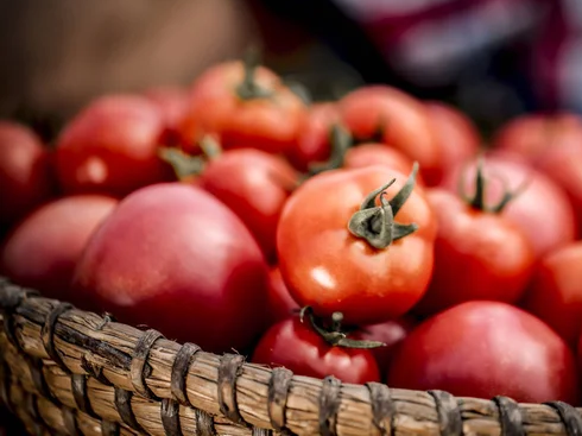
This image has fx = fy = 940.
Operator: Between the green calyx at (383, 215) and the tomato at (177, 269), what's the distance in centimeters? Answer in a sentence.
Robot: Measured in 3D, the distance from the green calyx at (383, 215) to the tomato at (177, 269) is 8.8 centimeters.
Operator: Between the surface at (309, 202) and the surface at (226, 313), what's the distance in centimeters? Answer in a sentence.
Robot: Measured in 3D, the distance from the surface at (309, 202) to the surface at (226, 313) is 5.7 centimeters.
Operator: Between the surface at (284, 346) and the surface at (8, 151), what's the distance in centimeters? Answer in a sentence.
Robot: Measured in 3D, the distance from the surface at (284, 346) to the surface at (8, 151) is 21.0 centimeters.
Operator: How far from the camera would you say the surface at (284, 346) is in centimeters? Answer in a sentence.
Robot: From where the picture was taken, the surface at (284, 346) is about 34.5 centimeters away.
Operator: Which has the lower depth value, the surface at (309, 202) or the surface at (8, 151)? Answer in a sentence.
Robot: Measured from the camera, the closer of the surface at (309, 202) and the surface at (8, 151) is the surface at (309, 202).
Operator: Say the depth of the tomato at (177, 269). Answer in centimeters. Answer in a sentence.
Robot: The photo places the tomato at (177, 269) at a depth of 36.7 centimeters.
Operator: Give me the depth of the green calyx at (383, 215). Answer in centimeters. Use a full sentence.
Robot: The distance from the camera to the green calyx at (383, 215) comes out to 33.6 centimeters.
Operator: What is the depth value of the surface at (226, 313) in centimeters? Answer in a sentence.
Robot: The distance from the camera to the surface at (226, 313) is 37.1 centimeters.
